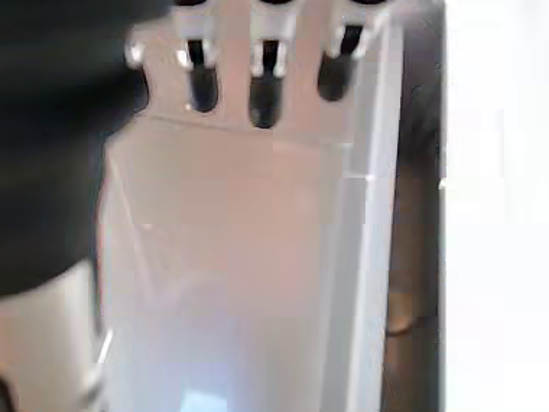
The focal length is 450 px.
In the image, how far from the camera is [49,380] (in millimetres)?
71

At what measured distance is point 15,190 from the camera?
5.7 cm

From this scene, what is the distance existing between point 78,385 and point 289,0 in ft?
0.433

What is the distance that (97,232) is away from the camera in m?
0.073

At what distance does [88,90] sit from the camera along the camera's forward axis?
5.8 cm

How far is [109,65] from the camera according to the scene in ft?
0.193

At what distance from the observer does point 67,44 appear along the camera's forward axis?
2.09 inches

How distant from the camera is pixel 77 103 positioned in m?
0.058

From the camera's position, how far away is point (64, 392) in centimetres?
7.4

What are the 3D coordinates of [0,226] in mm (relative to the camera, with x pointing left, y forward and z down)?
(38, 58, 3)

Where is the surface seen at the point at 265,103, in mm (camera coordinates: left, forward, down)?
(4, 201, -45)

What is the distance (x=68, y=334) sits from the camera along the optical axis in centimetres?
7.1

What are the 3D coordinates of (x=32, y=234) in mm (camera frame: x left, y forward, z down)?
(35, 61, 4)
